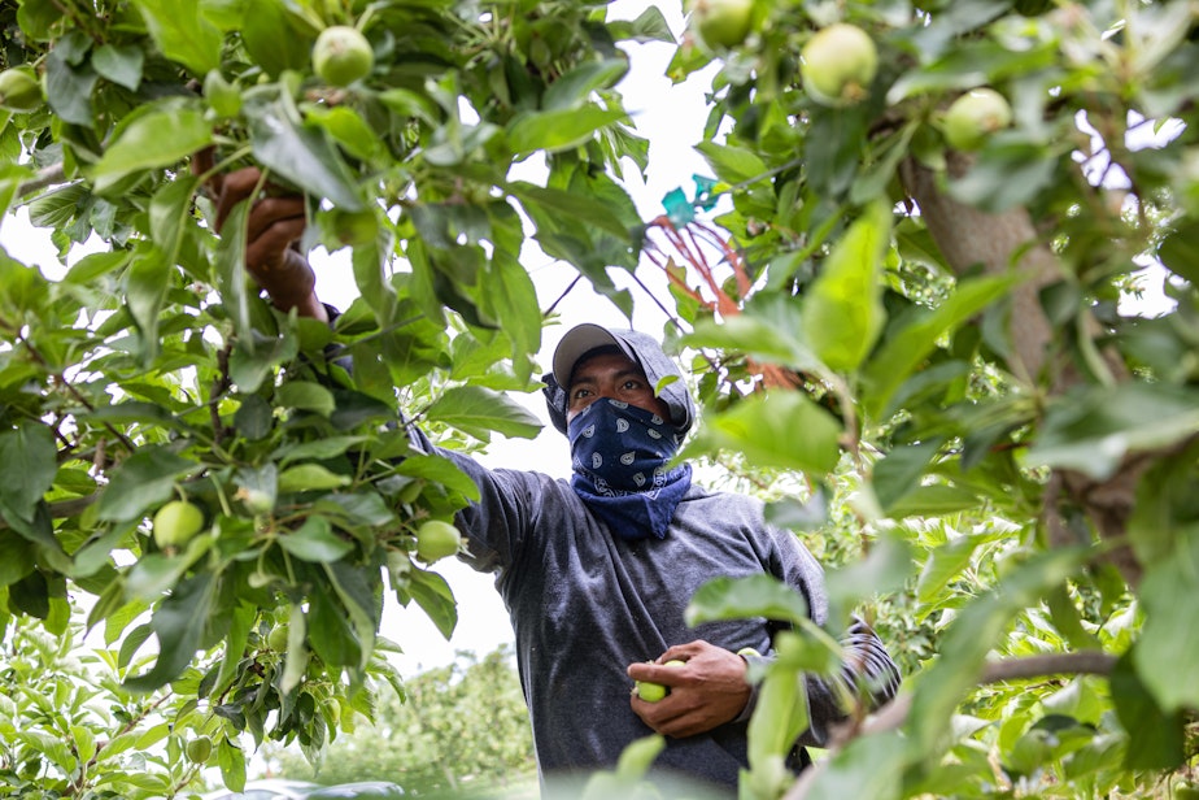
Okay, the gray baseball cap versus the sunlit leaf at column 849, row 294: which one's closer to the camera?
the sunlit leaf
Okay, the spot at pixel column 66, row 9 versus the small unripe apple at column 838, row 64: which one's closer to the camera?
the small unripe apple at column 838, row 64
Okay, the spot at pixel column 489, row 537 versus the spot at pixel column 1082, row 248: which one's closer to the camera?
the spot at pixel column 1082, row 248
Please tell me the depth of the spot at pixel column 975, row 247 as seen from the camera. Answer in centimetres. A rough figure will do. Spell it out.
ninety-five centimetres
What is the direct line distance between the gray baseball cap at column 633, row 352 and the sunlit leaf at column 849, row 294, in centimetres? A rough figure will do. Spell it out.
one hundred seventeen centimetres
